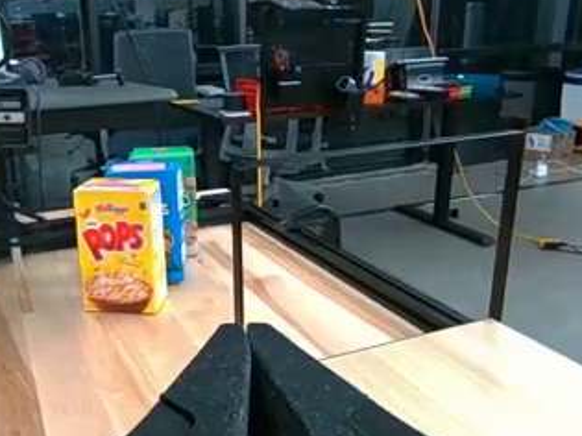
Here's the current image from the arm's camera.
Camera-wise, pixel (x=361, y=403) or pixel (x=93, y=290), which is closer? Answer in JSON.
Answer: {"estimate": "pixel (x=361, y=403)"}
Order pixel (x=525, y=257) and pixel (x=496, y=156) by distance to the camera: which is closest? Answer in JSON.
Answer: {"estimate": "pixel (x=525, y=257)"}
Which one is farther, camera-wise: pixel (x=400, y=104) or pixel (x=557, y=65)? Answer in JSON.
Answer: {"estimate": "pixel (x=557, y=65)"}
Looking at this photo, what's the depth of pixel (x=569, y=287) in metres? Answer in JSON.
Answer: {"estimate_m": 2.95}
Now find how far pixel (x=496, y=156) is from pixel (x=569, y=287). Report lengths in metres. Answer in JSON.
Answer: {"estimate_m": 2.38}
